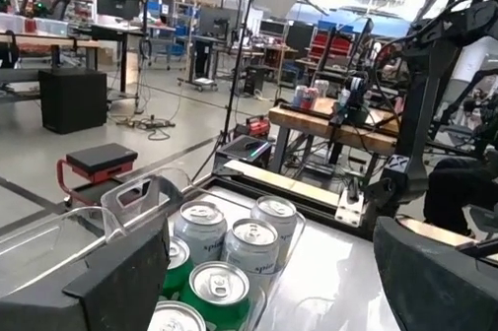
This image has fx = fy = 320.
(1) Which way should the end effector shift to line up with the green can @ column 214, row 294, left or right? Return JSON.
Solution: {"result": "left"}
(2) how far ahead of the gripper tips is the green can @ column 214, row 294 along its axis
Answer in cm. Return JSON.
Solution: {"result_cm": 12.5}
